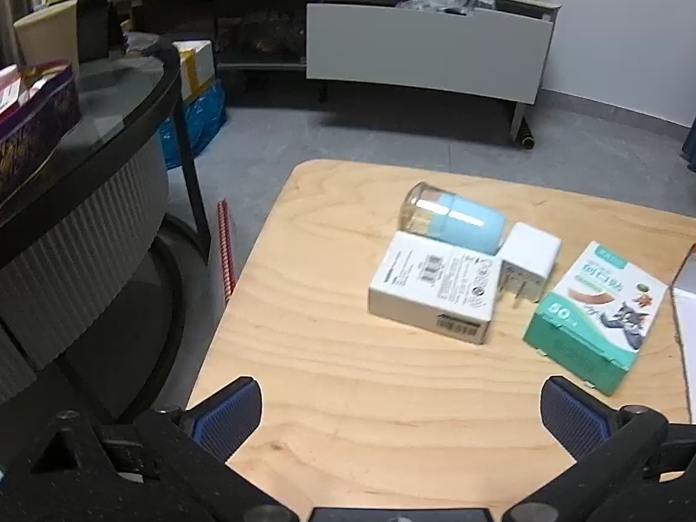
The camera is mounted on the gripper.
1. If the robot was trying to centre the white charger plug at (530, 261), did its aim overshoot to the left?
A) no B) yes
B) yes
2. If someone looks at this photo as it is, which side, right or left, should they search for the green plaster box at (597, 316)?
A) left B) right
B) right
